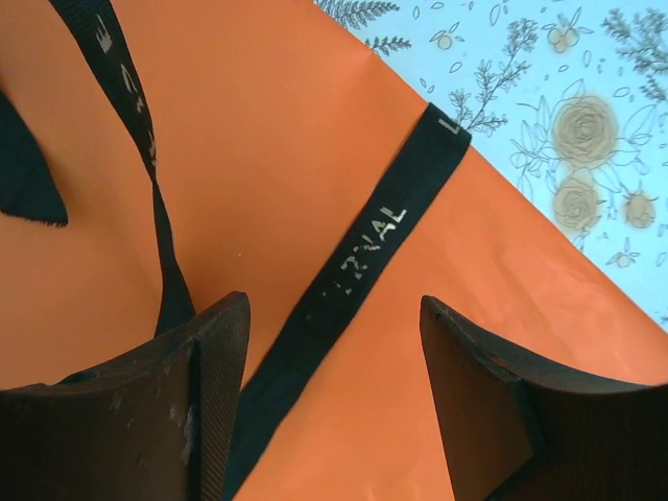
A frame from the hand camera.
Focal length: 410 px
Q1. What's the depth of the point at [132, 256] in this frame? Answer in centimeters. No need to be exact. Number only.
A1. 17

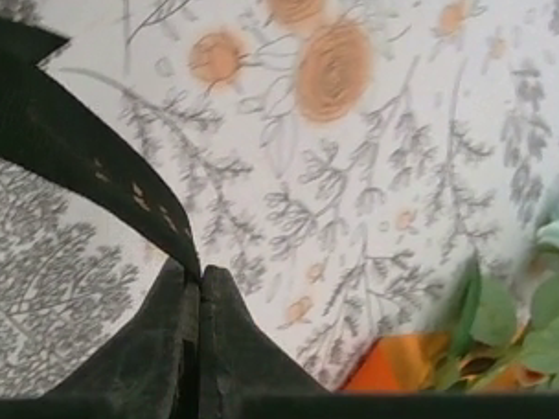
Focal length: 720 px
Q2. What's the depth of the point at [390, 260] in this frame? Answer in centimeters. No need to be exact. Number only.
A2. 35

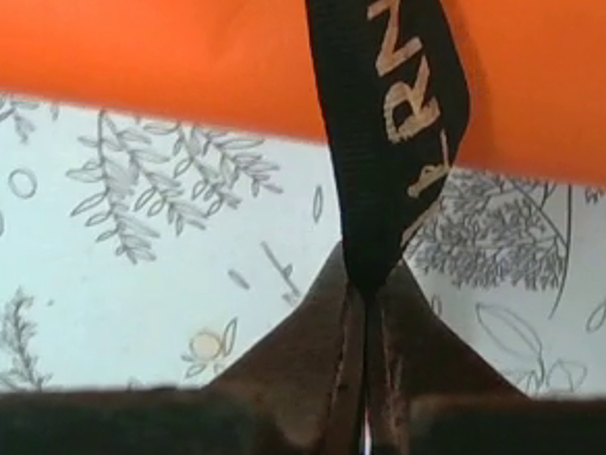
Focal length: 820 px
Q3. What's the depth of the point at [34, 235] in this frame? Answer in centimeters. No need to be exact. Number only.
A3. 19

